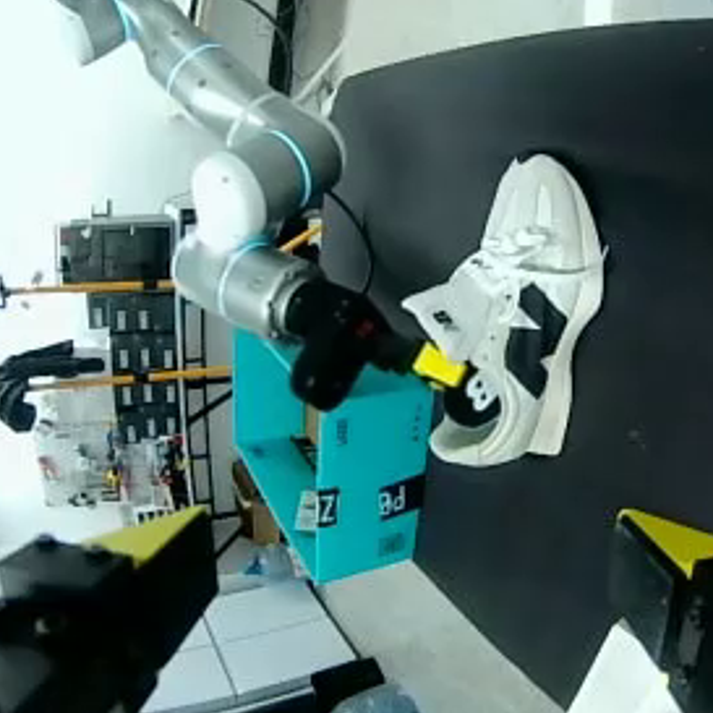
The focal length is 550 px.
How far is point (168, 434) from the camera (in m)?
3.00
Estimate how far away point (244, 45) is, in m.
2.99
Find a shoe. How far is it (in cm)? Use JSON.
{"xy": [513, 312], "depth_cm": 46.0}
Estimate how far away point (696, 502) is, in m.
0.39
